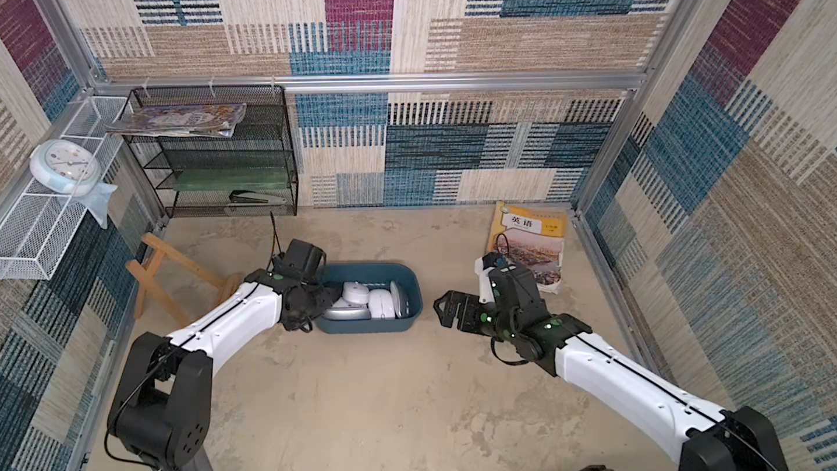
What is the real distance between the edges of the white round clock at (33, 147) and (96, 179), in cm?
10.3
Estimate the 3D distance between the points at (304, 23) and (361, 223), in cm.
51.0
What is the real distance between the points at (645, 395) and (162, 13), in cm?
99.1
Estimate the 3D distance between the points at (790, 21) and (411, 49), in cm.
59.6
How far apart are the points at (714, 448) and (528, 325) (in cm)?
26.5
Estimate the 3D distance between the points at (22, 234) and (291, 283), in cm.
45.7
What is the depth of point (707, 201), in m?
0.82
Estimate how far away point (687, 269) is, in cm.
87.9
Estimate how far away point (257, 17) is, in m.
0.86
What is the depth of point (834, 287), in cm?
60.9
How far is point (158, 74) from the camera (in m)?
0.94
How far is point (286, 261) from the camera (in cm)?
73.9
